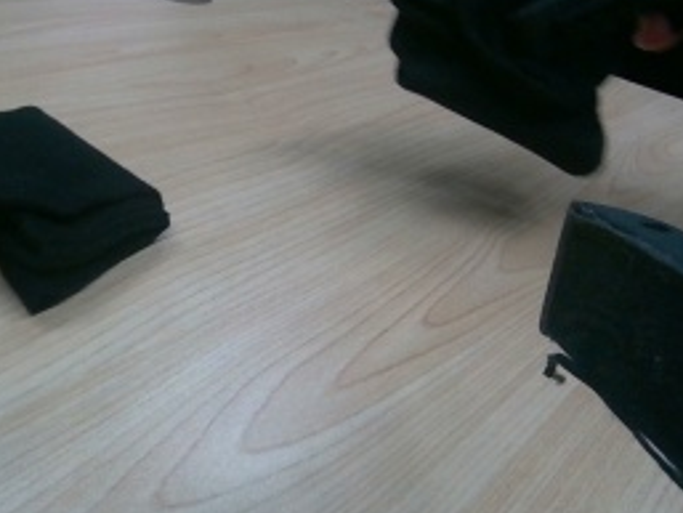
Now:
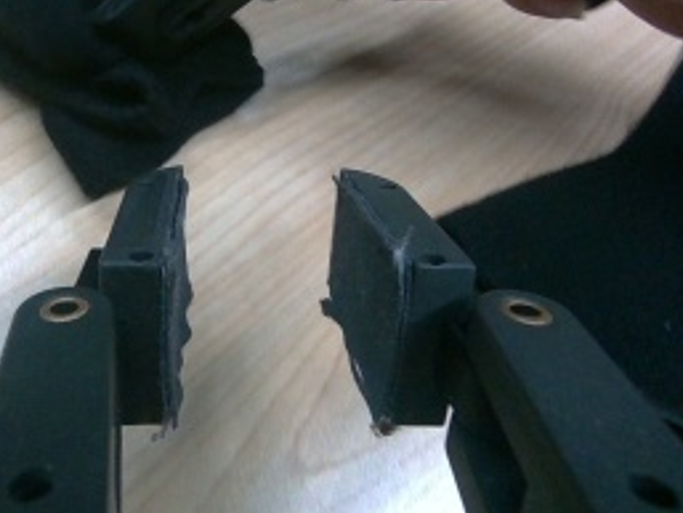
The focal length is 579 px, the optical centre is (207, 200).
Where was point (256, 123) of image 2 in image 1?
[170, 256]
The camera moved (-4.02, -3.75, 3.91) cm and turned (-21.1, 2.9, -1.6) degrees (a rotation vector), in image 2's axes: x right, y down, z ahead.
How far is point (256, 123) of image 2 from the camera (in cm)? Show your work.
Same point in image 1: (170, 256)
Lens distortion: small
Without the rotation = (170, 256) rotated by (21.1, -2.9, 1.6) degrees = (140, 37)
Disparity in x = 140 - 256 = -116 px
Pixels from centre = 140 - 207 = -67 px
Depth = (focal length * move right - pixels from centre * move ahead) / disparity = (579 * (-4.02) - (-67) * 3.91) / (-116) = (-2327.58 - (-261.97)) / (-116) = -2065.61 / (-116) = 17.8 cm
